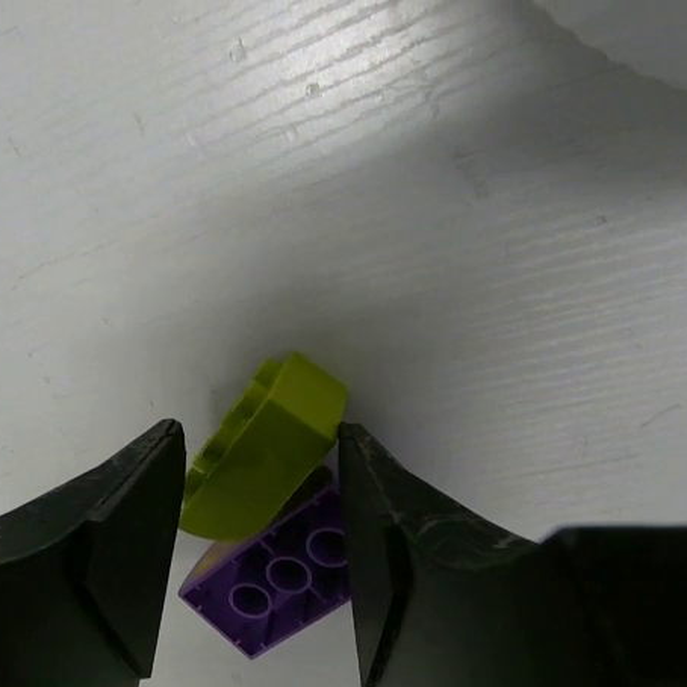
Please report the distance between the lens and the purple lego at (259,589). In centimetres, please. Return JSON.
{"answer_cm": 17}

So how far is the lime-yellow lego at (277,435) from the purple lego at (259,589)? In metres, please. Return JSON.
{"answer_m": 0.06}

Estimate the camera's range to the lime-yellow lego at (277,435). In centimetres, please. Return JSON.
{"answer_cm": 14}

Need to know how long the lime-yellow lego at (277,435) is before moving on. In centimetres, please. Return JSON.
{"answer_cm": 5}

